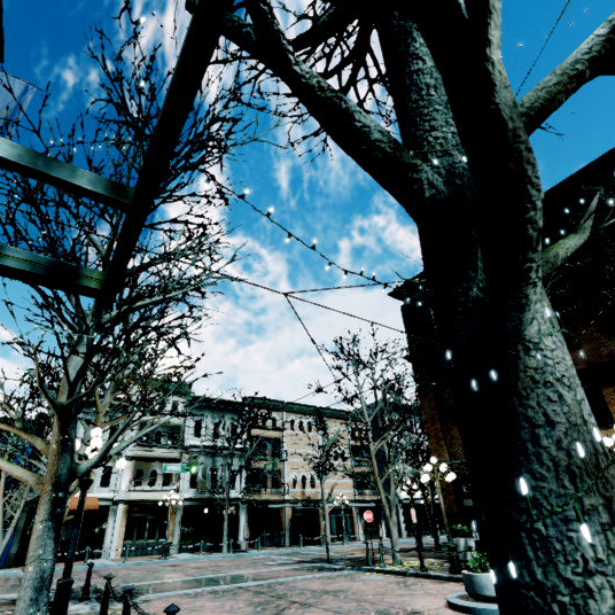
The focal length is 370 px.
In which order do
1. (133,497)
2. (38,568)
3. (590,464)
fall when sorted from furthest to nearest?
(133,497) → (38,568) → (590,464)

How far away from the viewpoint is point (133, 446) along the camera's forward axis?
84.3 ft

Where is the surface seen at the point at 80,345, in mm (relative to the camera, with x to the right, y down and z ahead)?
(-3349, 579, 5198)

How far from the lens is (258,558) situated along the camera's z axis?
20.9 meters

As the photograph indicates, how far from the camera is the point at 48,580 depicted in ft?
12.8

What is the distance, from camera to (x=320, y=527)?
31305 mm

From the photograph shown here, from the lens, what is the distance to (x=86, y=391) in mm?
4335

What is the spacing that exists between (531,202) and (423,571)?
15.3 m

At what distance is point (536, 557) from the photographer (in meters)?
0.77

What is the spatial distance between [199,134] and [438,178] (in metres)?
7.01

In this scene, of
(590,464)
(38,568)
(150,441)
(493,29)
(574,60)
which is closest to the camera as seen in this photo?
(493,29)

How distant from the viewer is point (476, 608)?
7556 mm

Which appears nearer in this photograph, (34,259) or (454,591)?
(34,259)

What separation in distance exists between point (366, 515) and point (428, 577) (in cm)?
333

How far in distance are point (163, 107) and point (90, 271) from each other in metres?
1.37

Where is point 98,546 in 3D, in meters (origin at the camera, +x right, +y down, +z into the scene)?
(-13.32, 15.21, 21.82)

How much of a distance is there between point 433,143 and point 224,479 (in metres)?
31.2

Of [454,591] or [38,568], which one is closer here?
[38,568]

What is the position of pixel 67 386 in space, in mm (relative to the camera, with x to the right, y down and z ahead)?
(-3347, 1102, 4862)

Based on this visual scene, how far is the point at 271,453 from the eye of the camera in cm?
3175

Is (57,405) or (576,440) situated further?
(57,405)

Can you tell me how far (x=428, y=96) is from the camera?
1391mm

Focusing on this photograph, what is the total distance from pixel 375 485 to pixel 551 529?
16801 millimetres
